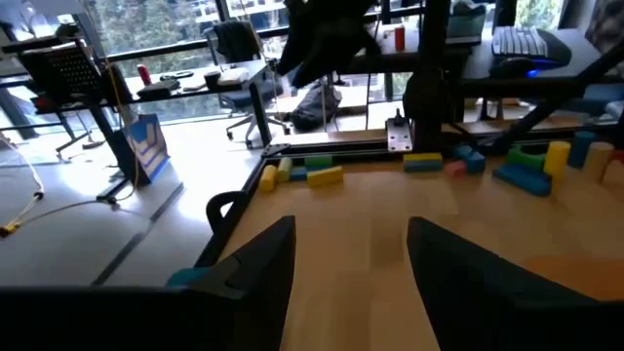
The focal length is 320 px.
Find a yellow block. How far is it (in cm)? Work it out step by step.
Position in the image: (328, 175)
Opposite edges: (307, 179), (342, 173)
Size in pixels = √((342 - 307)² + (179 - 173)²) = 36 px
Physical size ≈ 7.3 cm
Distance = focal length × physical size / size in pixels = 320 × 7.3 / 36 = 64.9 cm
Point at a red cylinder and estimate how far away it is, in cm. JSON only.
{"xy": [141, 68], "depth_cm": 244.7}
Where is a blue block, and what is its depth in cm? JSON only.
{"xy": [519, 175], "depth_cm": 55.2}
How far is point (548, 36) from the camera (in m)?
1.01
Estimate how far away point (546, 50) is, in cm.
89.0
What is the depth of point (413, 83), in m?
0.60
